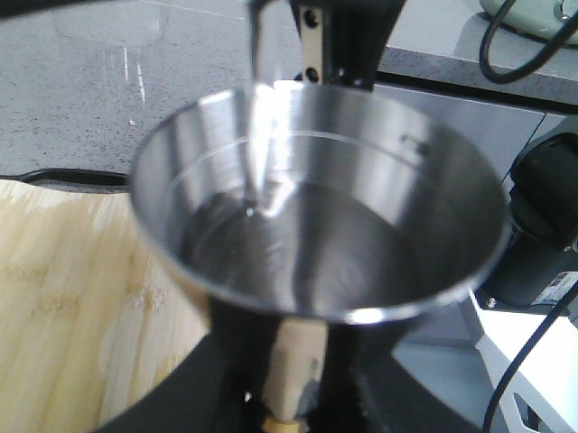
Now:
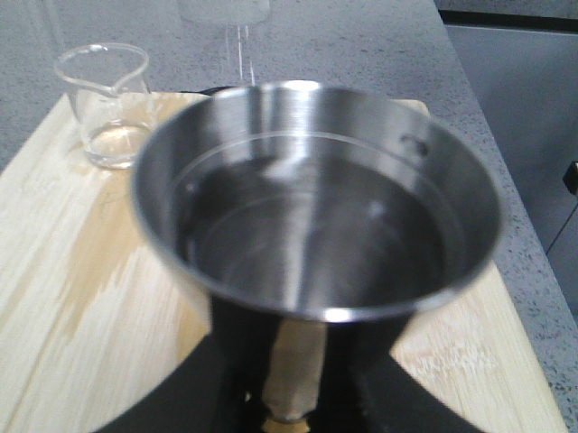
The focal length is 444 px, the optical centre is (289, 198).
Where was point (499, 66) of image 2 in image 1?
hidden
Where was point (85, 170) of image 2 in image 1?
out of view
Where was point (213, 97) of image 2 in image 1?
moved
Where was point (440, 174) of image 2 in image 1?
on the gripper
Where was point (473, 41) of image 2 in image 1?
hidden
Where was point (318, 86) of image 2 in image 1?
moved
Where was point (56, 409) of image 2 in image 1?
out of view
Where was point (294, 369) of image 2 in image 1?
on the gripper
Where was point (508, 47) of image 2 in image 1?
hidden
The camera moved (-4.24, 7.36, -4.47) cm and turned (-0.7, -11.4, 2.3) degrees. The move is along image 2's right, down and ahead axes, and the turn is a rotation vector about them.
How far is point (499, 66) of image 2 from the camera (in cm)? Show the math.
Same point in image 1: hidden, so can't triangulate
Estimated depth ≈ 75.6 cm
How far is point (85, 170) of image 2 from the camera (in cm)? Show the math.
Same point in image 1: out of view, so can't triangulate
Estimated depth ≈ 27.5 cm
